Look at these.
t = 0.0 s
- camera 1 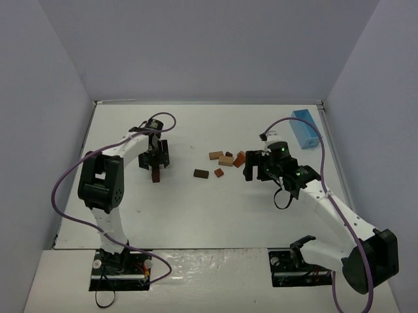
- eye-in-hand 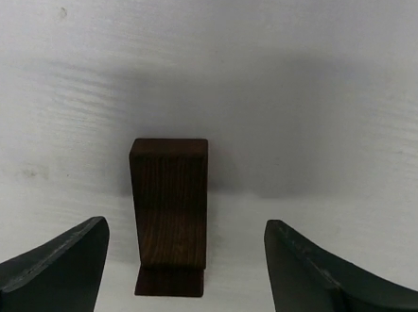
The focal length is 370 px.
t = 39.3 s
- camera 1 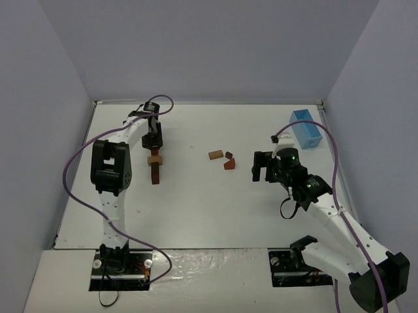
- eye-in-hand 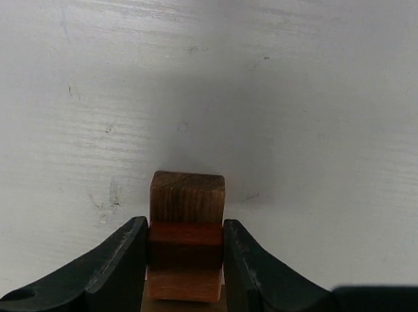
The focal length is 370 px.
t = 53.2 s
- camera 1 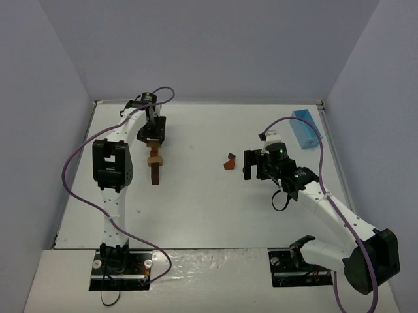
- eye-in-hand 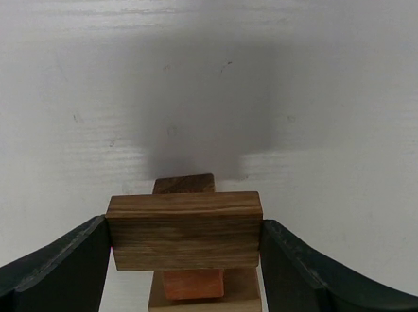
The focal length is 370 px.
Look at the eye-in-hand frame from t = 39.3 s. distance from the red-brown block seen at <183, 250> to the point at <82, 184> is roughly 56 mm
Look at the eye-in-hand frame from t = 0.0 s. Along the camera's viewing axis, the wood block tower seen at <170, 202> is 144 mm out.
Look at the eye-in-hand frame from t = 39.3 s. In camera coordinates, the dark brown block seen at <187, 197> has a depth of 143 mm.
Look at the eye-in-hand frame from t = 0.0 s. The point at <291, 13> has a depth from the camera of 127 mm.
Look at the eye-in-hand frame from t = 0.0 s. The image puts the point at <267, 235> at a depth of 145 mm.
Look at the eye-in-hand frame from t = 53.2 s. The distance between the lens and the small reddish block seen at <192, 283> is 179 mm.
